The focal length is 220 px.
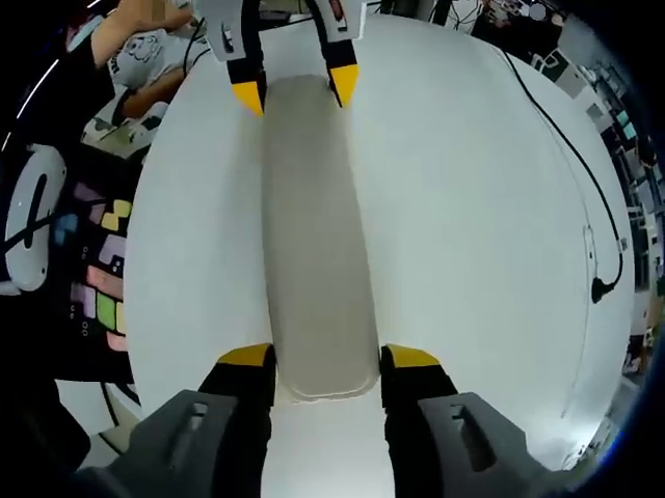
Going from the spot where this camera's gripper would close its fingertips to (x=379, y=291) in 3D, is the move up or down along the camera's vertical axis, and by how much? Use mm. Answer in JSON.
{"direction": "up", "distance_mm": 27}

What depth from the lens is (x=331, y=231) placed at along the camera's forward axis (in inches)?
4.20

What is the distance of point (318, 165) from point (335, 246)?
1.85 inches

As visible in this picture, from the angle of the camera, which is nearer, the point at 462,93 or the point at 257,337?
the point at 257,337

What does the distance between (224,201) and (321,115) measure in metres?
0.100

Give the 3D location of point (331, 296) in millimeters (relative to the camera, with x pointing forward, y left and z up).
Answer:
(101, -1, -22)

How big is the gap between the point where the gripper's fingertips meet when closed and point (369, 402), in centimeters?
5.9

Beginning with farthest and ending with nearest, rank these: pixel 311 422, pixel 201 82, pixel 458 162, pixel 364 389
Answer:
pixel 201 82, pixel 458 162, pixel 311 422, pixel 364 389

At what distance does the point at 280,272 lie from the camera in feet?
0.348

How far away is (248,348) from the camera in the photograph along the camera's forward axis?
0.307ft

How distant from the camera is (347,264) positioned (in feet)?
0.338

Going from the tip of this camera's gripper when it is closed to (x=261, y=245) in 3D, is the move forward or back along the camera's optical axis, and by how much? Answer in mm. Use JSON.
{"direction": "forward", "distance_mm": 25}

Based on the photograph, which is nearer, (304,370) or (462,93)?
(304,370)

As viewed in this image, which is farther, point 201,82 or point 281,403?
point 201,82

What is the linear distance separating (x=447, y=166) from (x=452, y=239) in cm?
6.4

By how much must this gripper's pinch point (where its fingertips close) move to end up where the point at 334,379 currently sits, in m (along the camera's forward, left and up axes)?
(-0.034, 0.009, -0.009)

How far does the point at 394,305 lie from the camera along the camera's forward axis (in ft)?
0.463

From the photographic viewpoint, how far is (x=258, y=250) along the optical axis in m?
0.152

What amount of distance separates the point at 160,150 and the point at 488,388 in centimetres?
41.5

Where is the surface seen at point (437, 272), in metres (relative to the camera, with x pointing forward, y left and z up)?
(0.143, -0.078, -0.017)

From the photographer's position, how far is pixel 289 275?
105mm

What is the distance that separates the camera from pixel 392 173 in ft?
0.518

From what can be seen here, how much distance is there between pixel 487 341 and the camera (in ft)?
0.430

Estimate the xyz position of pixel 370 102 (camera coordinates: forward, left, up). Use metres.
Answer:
(0.173, -0.039, 0.141)

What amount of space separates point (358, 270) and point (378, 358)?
0.047m

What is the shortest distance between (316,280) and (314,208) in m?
0.037

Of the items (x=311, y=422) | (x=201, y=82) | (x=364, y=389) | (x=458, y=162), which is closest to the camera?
(x=364, y=389)
